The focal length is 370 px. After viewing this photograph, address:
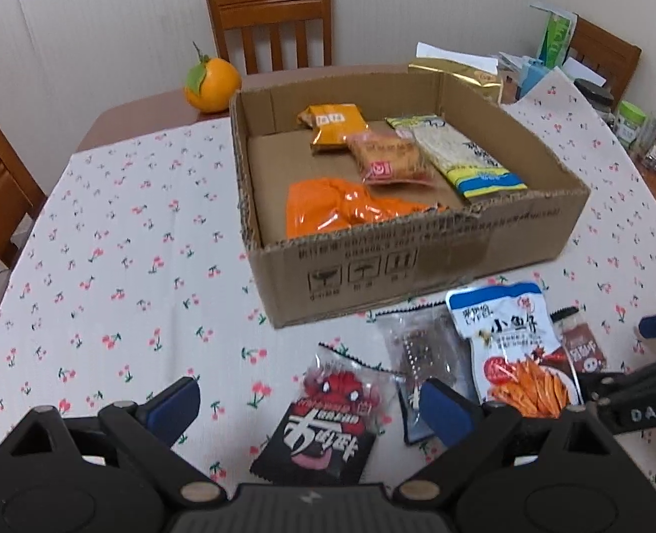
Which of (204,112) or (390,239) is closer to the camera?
(390,239)

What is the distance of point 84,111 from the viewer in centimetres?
104.6

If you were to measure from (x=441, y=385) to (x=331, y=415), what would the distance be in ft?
0.27

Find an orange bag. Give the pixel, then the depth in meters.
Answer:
(344, 206), 0.269 meters

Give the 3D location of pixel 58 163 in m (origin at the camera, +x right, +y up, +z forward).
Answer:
(-1.064, 0.437, 1.157)

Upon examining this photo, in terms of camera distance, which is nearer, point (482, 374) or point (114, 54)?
point (482, 374)

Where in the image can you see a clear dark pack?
(419, 353)

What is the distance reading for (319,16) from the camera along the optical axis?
96.4cm

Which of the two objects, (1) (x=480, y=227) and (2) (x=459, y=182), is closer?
(1) (x=480, y=227)

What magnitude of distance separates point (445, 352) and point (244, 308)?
0.14 metres

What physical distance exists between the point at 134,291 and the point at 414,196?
242mm

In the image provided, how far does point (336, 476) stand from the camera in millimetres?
163

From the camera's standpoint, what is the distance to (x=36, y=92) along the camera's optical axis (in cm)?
91.8

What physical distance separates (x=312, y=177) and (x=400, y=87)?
16.8 cm

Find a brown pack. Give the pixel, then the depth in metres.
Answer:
(581, 348), 0.219 metres

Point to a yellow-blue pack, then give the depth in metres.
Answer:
[464,156], 0.324 metres

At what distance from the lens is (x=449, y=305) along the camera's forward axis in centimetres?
22.9

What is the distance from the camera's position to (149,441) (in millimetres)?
70

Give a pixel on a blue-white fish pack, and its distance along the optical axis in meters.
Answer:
(509, 343), 0.200 meters

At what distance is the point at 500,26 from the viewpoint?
1.08m

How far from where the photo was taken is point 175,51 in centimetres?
99.8

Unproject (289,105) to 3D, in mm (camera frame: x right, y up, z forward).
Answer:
(-40, 173, 371)

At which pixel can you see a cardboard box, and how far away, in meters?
(414, 258), 0.222 meters
